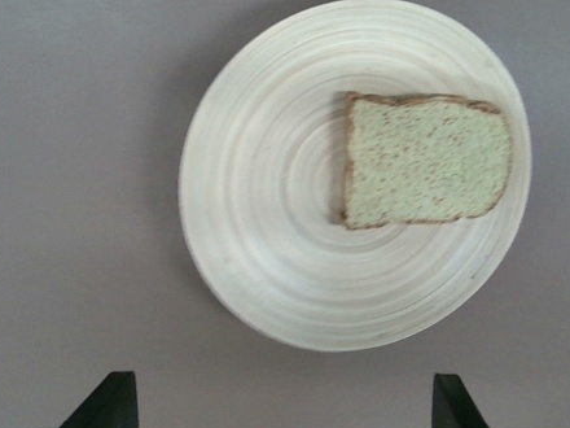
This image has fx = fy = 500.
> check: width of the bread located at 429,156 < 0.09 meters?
no
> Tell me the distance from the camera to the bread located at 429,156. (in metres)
Maybe 0.427 meters.
